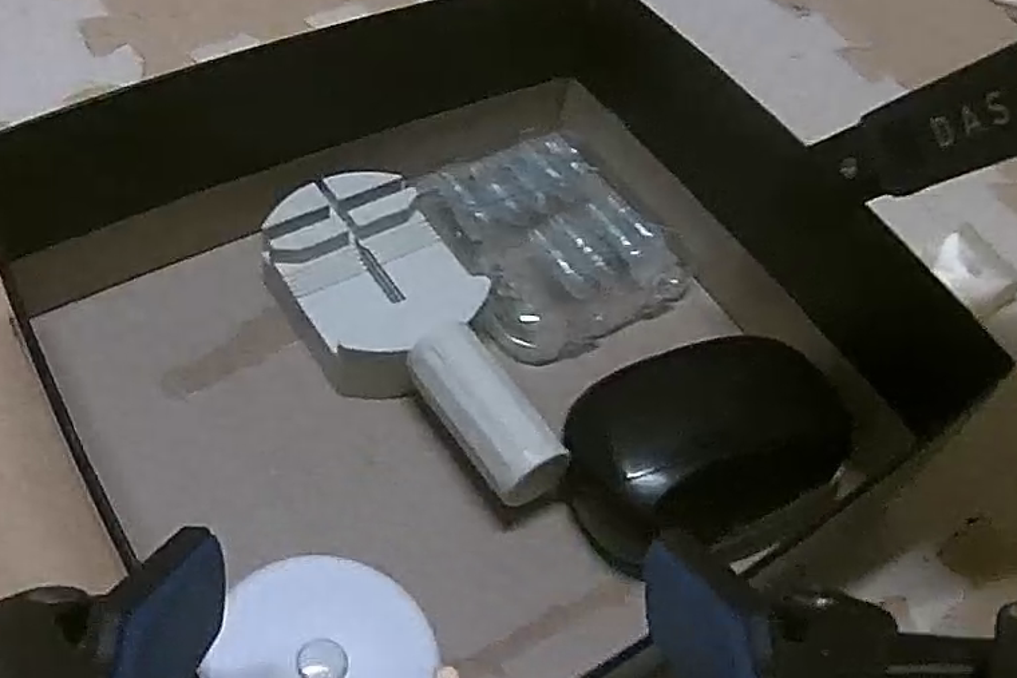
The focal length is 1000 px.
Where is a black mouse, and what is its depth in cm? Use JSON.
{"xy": [701, 436], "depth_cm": 23.8}
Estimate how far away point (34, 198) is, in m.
0.24
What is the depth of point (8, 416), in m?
0.25
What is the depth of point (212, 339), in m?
0.27
